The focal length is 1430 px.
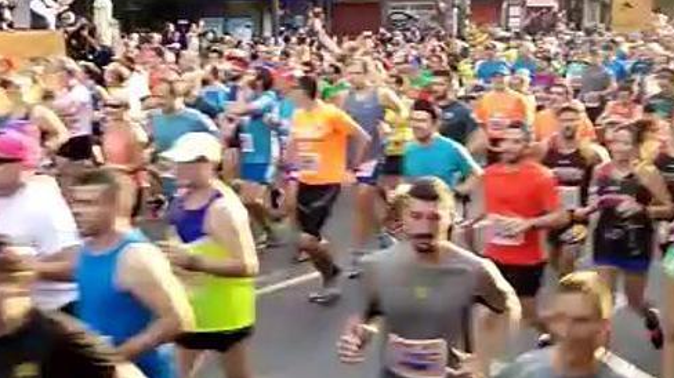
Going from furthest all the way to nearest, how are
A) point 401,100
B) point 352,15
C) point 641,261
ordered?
point 352,15, point 401,100, point 641,261

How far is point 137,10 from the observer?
40529 millimetres

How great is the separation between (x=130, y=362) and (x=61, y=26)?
20.6 m

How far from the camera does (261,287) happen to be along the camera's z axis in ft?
37.4

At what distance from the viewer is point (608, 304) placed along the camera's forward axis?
433 centimetres

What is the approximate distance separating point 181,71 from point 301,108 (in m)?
5.09

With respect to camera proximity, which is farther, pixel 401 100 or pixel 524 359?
pixel 401 100

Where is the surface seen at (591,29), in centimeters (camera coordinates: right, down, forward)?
(923, -578, 5175)

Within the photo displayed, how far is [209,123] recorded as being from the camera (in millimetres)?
11807

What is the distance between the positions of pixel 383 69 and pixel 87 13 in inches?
807

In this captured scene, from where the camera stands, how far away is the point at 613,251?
8.95m

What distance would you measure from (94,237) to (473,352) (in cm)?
151

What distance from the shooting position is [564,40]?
35.5 m

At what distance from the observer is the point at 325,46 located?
78.5 ft

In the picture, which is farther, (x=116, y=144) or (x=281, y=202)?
(x=281, y=202)

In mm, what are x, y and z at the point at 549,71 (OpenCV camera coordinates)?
(3182, -1773, 21454)

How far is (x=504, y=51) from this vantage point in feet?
82.2

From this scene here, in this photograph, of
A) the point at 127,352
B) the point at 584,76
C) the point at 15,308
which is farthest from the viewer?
the point at 584,76

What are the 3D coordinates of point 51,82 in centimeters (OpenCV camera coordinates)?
(-299, -112, 1490)

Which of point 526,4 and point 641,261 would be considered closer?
point 641,261

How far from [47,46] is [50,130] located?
10.6m

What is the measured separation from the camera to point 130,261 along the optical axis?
5199 millimetres

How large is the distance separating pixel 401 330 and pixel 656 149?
4.82m
